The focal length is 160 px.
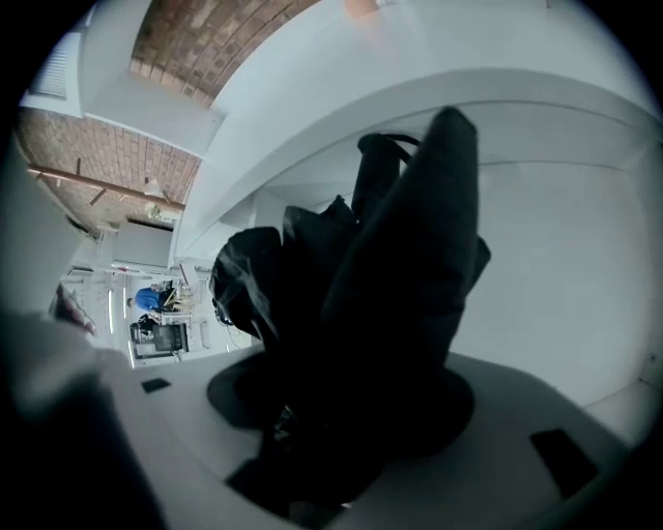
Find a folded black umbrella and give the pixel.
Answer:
(404, 270)

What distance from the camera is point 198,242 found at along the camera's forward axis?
0.248 meters

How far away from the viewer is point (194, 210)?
0.168 metres

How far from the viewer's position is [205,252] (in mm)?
347
